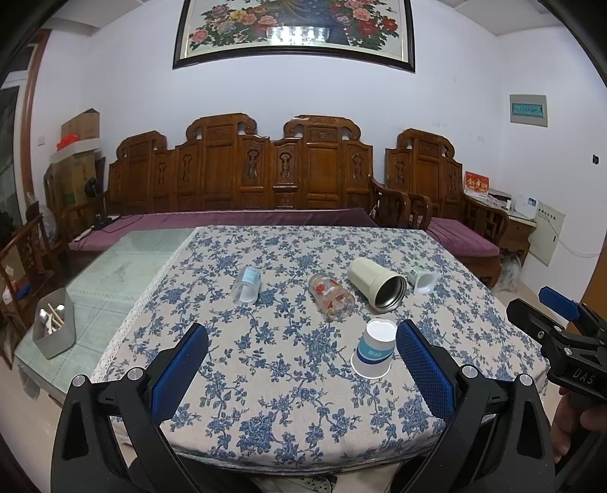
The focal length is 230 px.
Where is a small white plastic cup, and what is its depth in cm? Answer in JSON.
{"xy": [245, 290], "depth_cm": 48.6}
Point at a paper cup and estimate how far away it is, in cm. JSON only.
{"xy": [371, 357], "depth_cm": 31.9}
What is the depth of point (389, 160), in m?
1.479
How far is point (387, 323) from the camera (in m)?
0.337
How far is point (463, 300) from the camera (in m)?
0.513
